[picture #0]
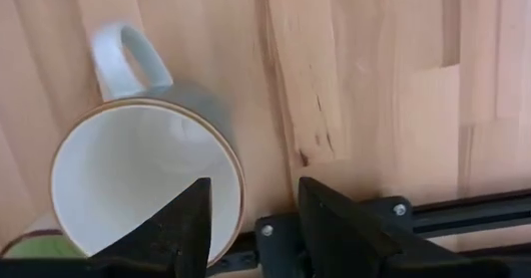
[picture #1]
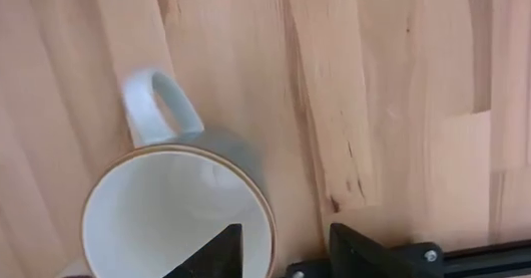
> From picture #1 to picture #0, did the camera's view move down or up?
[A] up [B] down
B
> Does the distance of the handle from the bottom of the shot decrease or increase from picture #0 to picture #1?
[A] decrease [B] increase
A
